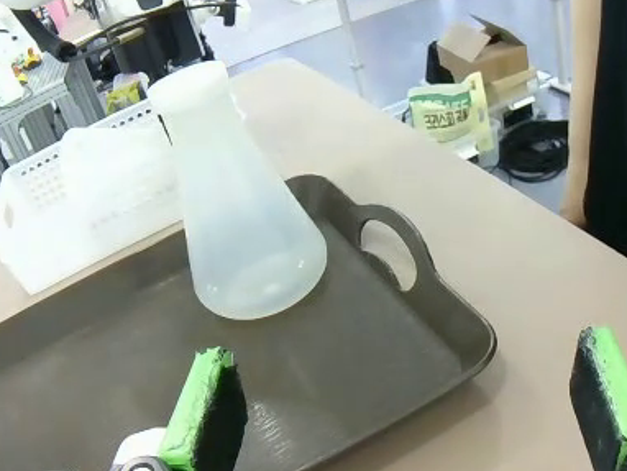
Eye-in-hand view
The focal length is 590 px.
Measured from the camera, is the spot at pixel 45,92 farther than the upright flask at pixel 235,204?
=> Yep
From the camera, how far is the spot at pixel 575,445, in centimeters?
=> 26.6 cm
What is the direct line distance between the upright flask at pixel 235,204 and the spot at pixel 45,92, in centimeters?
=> 206.1 cm
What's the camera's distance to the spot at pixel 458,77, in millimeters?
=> 2269 mm
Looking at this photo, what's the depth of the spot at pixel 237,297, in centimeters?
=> 41.1 cm
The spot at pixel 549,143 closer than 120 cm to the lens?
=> Nope
